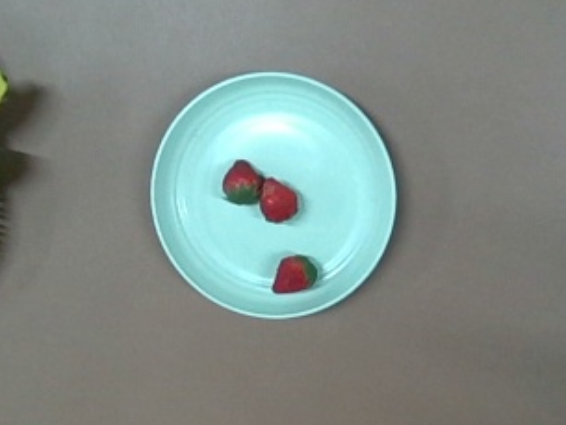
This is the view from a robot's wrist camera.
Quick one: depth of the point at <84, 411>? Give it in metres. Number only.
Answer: 0.660
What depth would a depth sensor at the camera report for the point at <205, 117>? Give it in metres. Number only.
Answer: 0.591
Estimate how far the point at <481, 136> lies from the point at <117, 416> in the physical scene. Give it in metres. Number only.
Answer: 0.407
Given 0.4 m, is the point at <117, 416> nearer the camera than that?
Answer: No.
